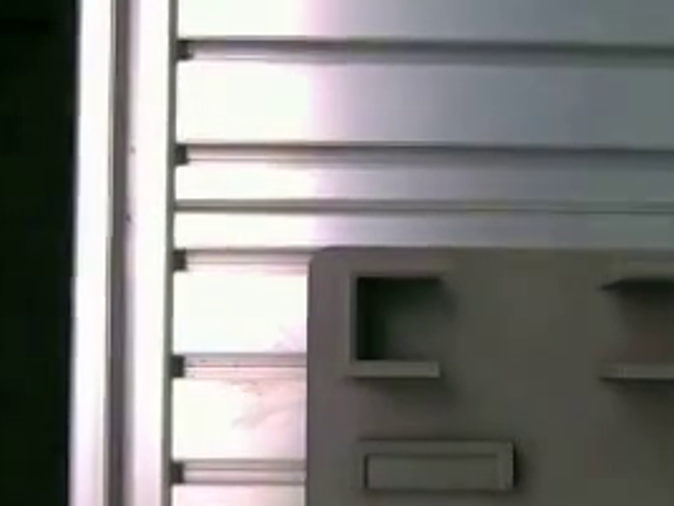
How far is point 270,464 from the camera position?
1.228 feet

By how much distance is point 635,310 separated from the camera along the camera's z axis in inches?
14.27

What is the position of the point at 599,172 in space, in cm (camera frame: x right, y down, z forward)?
(10.0, -3.0, 37.6)

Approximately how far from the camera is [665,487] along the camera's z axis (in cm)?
35.6

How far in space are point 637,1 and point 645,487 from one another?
184 mm

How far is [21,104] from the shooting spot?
1.251m

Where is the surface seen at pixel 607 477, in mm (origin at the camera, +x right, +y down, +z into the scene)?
(100, 83, 357)

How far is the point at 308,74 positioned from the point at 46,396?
928 millimetres

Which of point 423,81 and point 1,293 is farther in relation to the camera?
point 1,293

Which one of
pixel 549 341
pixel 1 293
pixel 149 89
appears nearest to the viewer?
pixel 549 341

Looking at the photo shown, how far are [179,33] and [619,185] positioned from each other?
17.6 centimetres

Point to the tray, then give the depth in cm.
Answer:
[629, 444], 35.8 cm

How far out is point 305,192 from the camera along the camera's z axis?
0.383 metres

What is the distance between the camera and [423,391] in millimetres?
365

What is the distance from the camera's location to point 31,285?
48.49 inches

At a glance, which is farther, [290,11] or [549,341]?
[290,11]

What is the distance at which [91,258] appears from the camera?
383 millimetres

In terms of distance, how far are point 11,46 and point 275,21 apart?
95.7 centimetres
